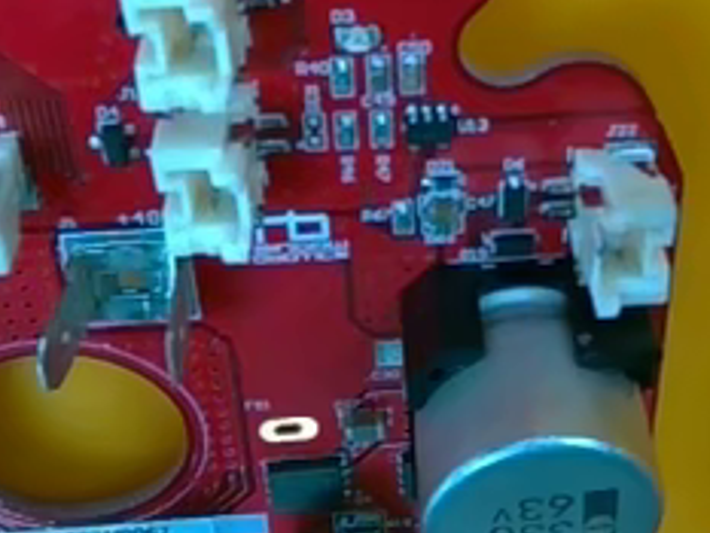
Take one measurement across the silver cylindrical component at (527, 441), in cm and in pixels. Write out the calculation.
Real size ≈ 1.5 cm
Edges: (415, 457), (648, 424)
Size in pixels = √((648 − 415)² + (457 − 424)²) = 235 px
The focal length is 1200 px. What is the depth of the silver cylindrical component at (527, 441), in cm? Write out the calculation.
Depth = focal length × real size / size in pixels = 1200 × 1.5 / 235 = 7.7 cm
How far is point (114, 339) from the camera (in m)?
0.09
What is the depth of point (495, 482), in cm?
7.4
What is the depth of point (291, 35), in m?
0.07
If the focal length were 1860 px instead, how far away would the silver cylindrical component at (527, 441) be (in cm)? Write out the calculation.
Depth = focal length × real size / size in pixels = 1860 × 1.5 / 235 = 11.9 cm
